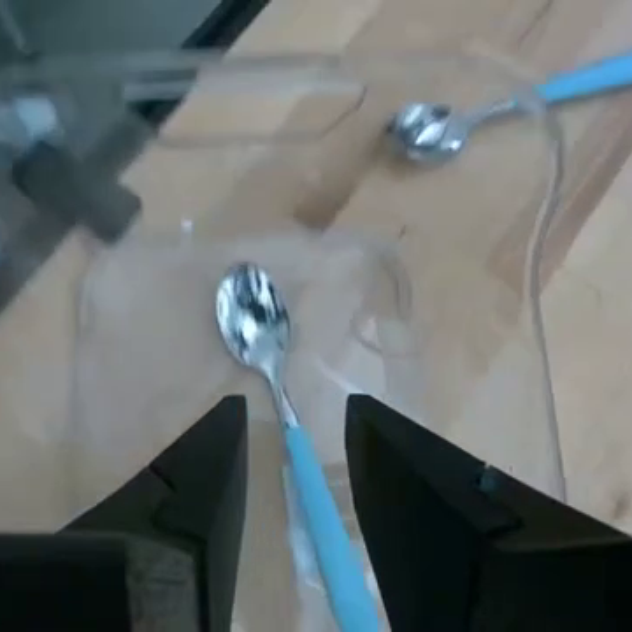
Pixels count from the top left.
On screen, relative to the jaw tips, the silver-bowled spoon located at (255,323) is higher.
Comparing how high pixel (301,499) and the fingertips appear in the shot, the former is lower.
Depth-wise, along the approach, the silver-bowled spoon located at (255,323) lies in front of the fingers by 130 mm.
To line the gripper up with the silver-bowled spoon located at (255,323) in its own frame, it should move 4 mm left and 31 mm down.
